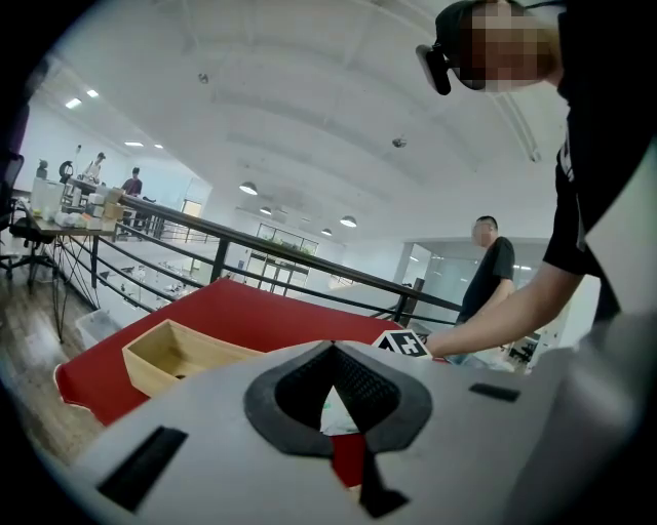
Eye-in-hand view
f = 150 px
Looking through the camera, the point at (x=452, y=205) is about 264.3 centimeters away.
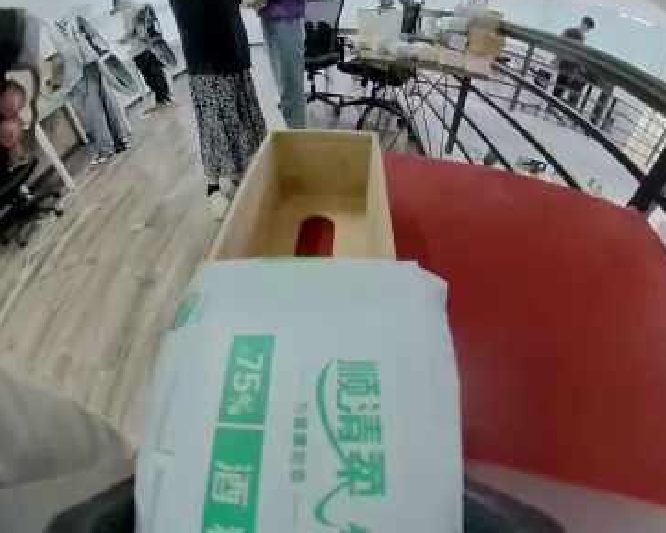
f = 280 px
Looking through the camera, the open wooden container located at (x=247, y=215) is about 23.0 centimeters away.
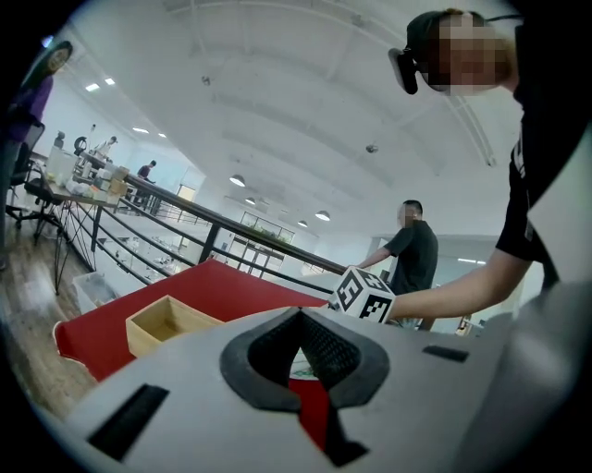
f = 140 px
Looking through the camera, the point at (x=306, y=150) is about 355.9 centimeters away.
